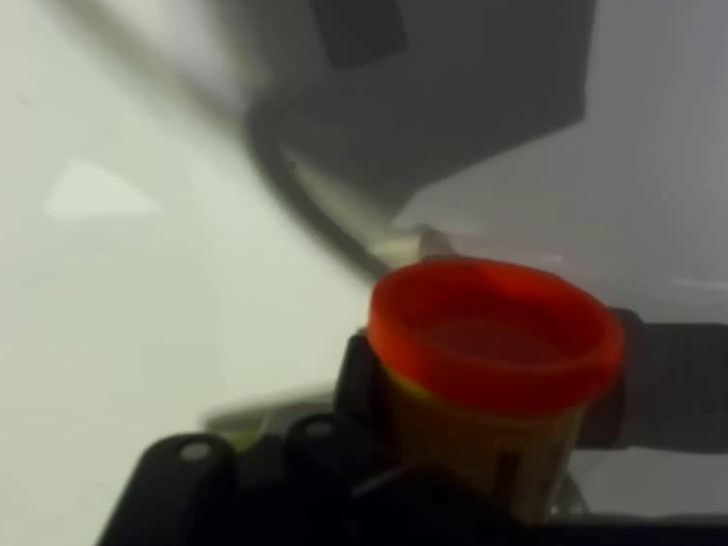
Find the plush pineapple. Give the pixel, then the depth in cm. Plush pineapple not visible
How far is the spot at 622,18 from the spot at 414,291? 7 centimetres
